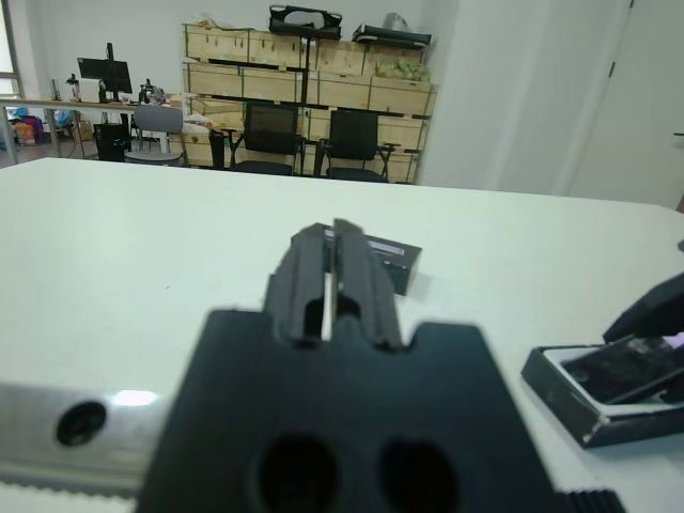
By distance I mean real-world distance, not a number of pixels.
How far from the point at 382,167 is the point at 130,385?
9.289ft

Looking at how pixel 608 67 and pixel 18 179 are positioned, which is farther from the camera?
pixel 608 67

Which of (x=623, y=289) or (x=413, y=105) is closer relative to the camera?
(x=623, y=289)

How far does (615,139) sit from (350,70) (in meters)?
2.102

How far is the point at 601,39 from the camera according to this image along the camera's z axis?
2.225m

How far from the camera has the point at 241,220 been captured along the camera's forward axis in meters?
0.410

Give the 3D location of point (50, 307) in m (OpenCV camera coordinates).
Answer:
(-0.189, 0.033, 0.213)

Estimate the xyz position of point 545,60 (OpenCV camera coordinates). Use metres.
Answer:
(1.642, -1.487, 2.320)

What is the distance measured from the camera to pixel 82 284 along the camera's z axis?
0.242 metres

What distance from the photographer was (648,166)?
2.049 meters

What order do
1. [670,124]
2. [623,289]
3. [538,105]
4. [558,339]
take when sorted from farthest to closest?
1. [538,105]
2. [670,124]
3. [623,289]
4. [558,339]

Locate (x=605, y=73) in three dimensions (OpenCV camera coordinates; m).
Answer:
(2.108, -1.402, 2.302)

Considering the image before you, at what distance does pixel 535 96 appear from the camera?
241.5cm

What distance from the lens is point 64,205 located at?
0.410 meters

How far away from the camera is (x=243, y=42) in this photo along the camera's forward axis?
2694 mm

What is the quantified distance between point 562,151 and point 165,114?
10.494ft

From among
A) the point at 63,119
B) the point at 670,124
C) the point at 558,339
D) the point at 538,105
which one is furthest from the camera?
the point at 63,119

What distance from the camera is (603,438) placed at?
14.4 cm

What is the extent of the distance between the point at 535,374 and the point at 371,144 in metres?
2.601

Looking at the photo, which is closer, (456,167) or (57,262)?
(57,262)

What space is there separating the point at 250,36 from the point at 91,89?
1.485 meters

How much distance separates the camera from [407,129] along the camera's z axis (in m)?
2.767

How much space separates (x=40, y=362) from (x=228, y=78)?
10.389 ft
